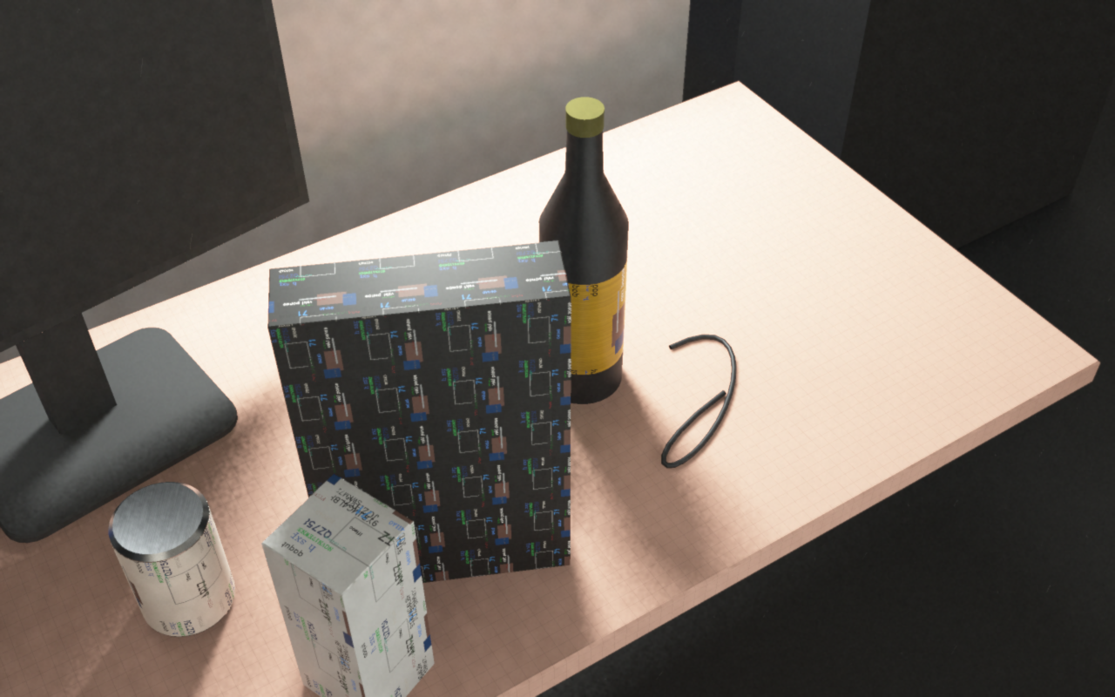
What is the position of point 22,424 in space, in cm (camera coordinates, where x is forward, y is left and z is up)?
(113.4, 48.3, -6.9)

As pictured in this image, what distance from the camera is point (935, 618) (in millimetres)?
1904

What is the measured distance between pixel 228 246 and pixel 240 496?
0.420m

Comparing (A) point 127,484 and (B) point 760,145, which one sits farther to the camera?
(B) point 760,145

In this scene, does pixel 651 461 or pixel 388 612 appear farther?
pixel 651 461

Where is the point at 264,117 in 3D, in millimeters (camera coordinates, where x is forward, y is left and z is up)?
(1067, 249, 196)

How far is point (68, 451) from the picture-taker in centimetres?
111.2

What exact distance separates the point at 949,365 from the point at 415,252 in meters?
0.545

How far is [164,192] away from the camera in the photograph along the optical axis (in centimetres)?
104.1

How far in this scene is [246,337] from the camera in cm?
122.4

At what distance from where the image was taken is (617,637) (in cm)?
99.8

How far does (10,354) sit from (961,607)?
54.56 inches

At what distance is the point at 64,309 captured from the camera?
1040 mm

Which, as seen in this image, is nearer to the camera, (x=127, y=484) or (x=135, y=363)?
(x=127, y=484)

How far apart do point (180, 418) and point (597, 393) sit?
0.379 m

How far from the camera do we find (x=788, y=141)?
144.1 cm

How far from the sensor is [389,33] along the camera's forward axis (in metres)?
1.357
